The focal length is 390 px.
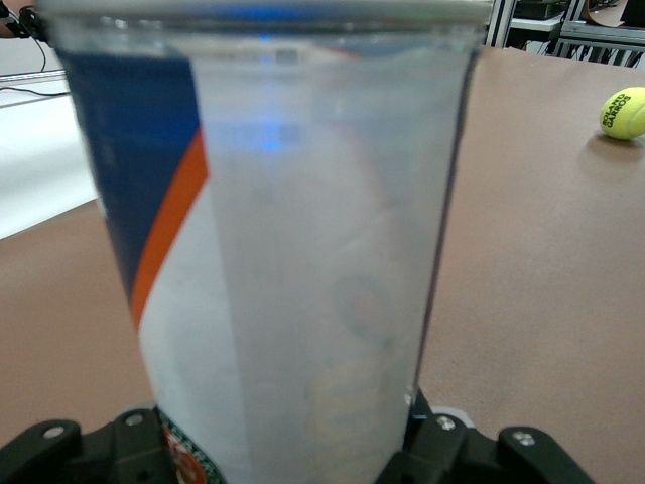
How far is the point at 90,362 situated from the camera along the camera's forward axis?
25.5cm

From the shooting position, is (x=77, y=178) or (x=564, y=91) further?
(x=564, y=91)

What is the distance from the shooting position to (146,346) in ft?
0.30

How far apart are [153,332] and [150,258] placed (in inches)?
0.79

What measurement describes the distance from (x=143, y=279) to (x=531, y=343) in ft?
0.87

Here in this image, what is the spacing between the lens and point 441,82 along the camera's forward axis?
7.2 cm

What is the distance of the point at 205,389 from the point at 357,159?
6.1 centimetres

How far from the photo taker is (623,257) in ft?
1.11

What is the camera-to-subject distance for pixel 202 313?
79mm

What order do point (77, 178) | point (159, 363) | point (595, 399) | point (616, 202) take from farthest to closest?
point (77, 178), point (616, 202), point (595, 399), point (159, 363)

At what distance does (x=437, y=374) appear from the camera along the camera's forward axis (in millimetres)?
248

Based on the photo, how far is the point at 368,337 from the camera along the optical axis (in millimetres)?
86

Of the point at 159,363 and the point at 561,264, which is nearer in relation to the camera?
the point at 159,363

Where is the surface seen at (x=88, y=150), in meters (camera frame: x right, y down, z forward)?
(-0.045, -0.018, 0.073)

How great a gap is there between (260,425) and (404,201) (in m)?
0.06

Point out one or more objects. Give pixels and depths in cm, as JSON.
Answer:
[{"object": "tube", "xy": [292, 252], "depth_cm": 7.3}, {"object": "loose ball", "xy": [623, 113], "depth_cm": 51.1}]

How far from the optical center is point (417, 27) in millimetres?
65

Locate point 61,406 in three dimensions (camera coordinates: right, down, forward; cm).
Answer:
(-15.7, 9.6, 23.1)
